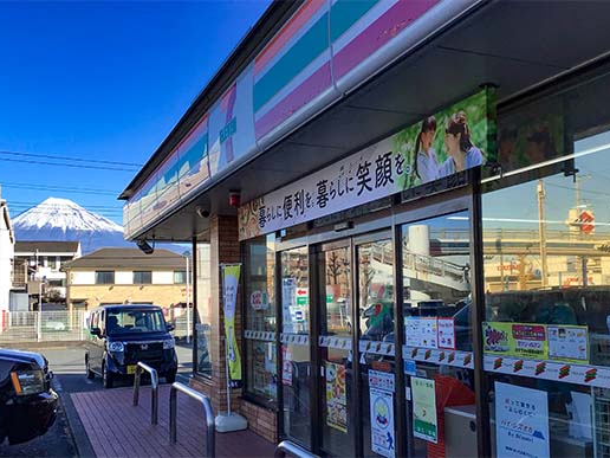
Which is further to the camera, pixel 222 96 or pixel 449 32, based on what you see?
pixel 222 96

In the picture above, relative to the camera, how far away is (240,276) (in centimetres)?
899

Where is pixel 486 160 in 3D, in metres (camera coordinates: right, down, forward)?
(1.08, -0.41, 3.63)

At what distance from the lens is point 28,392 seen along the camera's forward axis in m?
7.08

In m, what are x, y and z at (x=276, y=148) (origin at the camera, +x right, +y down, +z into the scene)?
(-0.24, -0.66, 4.97)

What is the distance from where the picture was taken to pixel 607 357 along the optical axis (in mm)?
3489

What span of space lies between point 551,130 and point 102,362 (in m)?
13.0

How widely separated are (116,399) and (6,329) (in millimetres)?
26694

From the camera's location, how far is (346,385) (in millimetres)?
6104

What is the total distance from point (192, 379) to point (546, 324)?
357 inches

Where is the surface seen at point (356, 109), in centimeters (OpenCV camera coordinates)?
(35, -82, 417)

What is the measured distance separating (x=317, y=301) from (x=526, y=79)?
369cm

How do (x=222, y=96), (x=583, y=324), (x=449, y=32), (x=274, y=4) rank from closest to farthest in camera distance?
(x=449, y=32) → (x=583, y=324) → (x=274, y=4) → (x=222, y=96)

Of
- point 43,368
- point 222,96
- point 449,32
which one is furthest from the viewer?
point 43,368

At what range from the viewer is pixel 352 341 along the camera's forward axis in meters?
5.94

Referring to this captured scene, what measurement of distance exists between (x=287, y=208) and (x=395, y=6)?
4219 mm

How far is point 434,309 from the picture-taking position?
4851 mm

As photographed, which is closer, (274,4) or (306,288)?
(274,4)

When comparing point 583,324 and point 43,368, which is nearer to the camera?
point 583,324

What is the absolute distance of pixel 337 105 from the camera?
388 cm

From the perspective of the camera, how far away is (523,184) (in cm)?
414

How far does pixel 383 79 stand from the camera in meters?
3.47

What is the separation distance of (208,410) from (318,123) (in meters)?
2.72
